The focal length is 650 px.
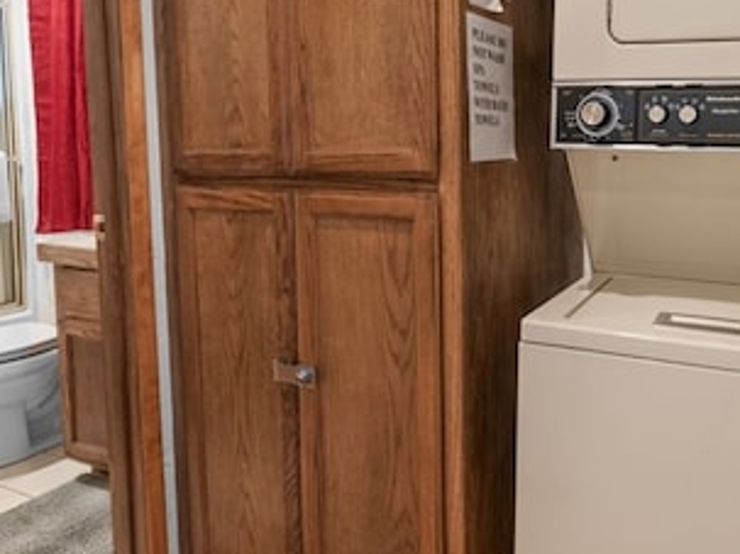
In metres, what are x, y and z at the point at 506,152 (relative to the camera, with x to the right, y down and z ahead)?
(0.33, -0.30, 1.51)

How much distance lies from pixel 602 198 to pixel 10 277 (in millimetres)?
3438

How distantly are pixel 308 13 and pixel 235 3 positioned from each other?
0.73 ft

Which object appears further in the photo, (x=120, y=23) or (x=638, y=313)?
(x=120, y=23)

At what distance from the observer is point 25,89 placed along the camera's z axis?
3637 mm

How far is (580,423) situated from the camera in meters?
1.26

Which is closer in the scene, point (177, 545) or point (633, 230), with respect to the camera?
point (633, 230)

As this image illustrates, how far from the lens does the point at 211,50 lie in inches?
65.4

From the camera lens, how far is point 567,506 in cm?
131

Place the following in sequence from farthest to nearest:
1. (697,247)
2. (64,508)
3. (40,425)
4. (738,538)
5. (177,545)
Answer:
1. (40,425)
2. (64,508)
3. (177,545)
4. (697,247)
5. (738,538)

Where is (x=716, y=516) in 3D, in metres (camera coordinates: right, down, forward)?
(0.63, 0.43, 1.14)

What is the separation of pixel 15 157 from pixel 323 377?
2.84 metres

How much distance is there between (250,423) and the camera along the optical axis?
1.78 meters

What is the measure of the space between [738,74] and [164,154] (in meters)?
1.41

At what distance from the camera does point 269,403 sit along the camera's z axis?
1.74 metres

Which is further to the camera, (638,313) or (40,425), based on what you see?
(40,425)

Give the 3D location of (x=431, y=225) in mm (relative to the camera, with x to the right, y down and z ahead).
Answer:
(140, -114, 1396)

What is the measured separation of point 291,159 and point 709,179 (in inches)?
37.4

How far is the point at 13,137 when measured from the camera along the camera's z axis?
3.71 meters

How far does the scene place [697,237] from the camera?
1.37 m

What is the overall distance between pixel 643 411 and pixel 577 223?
0.95 metres

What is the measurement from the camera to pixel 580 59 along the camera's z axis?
127 centimetres

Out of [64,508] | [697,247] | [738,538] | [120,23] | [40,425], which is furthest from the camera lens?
[40,425]
